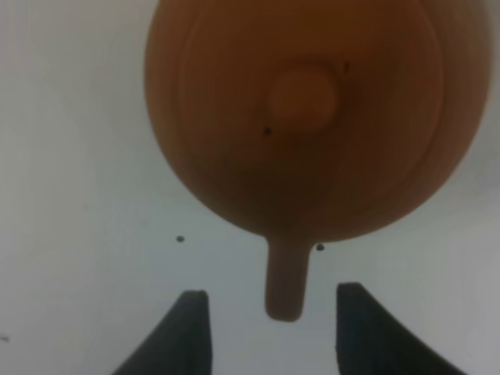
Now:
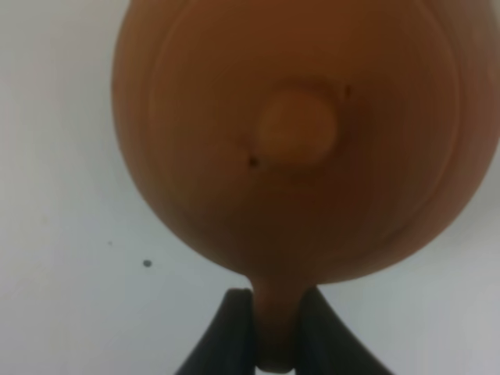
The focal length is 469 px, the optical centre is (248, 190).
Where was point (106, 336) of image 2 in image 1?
[149, 310]
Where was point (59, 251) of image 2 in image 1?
[102, 236]
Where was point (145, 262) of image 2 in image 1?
[178, 238]
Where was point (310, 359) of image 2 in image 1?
on the gripper
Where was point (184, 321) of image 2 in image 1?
[219, 292]
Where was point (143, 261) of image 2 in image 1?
[177, 239]
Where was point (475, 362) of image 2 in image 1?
[494, 312]
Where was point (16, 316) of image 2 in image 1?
[66, 298]
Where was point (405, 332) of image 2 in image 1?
[425, 287]
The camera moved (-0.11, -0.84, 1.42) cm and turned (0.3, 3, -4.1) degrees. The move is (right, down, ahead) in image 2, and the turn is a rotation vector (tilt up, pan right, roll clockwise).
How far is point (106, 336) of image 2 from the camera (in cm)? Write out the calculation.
Same point in image 1: (149, 310)
Lens distortion: small
With the camera's turn undone = (149, 310) rotated by (-0.3, -3, 4.1) degrees = (114, 306)
Disparity in y = 306 - 336 = -30 px
Pixels from centre = 306 - 190 = 116 px
Depth = (focal length * move down - pixels from centre * move ahead) / disparity = (469 * (-0.84) - 116 * 1.42) / (-30) = (-393.96 - 164.72) / (-30) = -558.68 / (-30) = 18.6 cm
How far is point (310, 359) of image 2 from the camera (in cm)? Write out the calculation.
Same point in image 1: it moves with the camera, so can't triangulate
Depth by eye: about 9.0 cm
